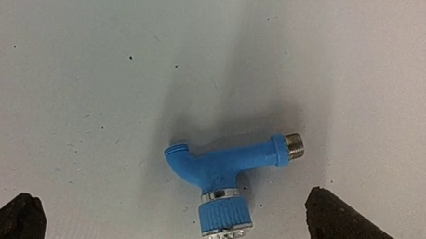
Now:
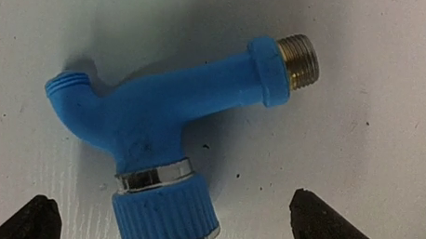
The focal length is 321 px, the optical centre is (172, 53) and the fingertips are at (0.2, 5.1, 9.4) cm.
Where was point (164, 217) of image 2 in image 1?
[230, 210]
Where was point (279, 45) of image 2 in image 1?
[285, 137]
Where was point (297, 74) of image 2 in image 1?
[293, 151]
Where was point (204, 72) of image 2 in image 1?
[249, 147]
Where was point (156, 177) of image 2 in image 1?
[224, 193]
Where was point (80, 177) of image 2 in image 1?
[171, 203]
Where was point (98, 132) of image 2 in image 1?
[195, 173]
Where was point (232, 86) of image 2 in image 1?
[262, 155]
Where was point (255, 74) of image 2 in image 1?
[273, 150]
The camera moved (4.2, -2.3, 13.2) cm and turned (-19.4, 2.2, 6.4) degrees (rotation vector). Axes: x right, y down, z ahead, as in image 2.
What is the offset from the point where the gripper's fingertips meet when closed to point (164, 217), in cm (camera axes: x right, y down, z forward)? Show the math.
Match in image 1: (230, 210)
Lens distortion: too large to triangulate
Depth by eye: about 9.9 cm
Right of the camera: about -0.3 cm
Down from the camera: about 5.6 cm
From the fingertips = (right, down, depth) - fingertips = (-0.3, 5.6, 9.9) - (0.2, 5.1, 9.4) = (-0.5, 0.5, 0.5) cm
If I closed now, would that point be between the fingertips? yes
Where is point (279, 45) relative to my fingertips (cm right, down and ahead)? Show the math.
Match in image 1: (285, 137)
Lens distortion: too large to triangulate
Depth by eye: about 11.5 cm
Right of the camera: about 4.0 cm
Down from the camera: about -0.3 cm
From the fingertips = (right, down, depth) - fingertips = (4.0, -0.3, 11.5) - (0.2, 5.1, 9.4) = (3.8, -5.4, 2.1) cm
If I closed now, would that point be between the fingertips? no
